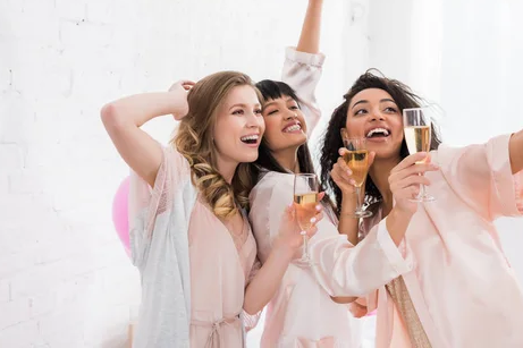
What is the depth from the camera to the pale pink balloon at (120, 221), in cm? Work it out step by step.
Edges: (126, 177), (128, 255)
Physical size across the line of sight ≈ 24.7 cm
Apparent size = √((128 - 126)² + (255 - 177)²) = 78 px
Focal length ≈ 640 px
Depth = focal length × physical size / apparent size = 640 × 24.7 / 78 = 202.7 cm
